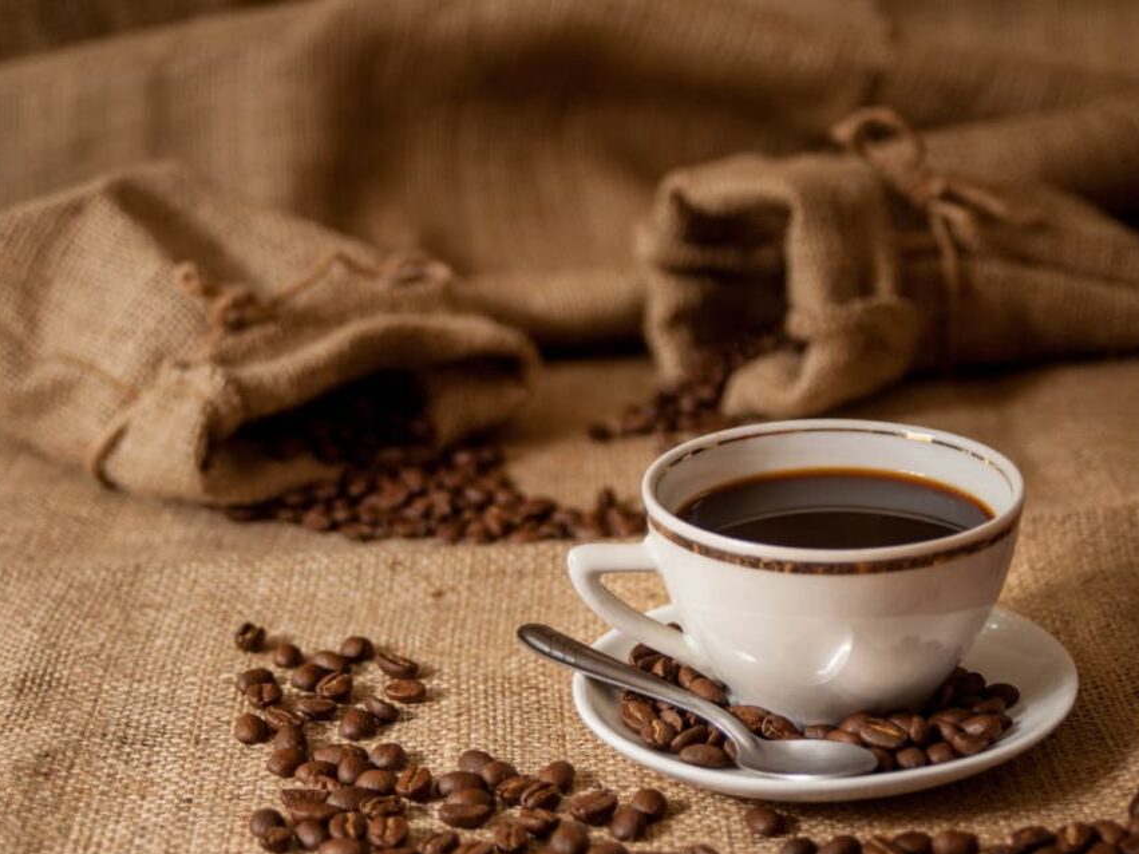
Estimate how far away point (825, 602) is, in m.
0.717
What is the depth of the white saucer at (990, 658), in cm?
72.5
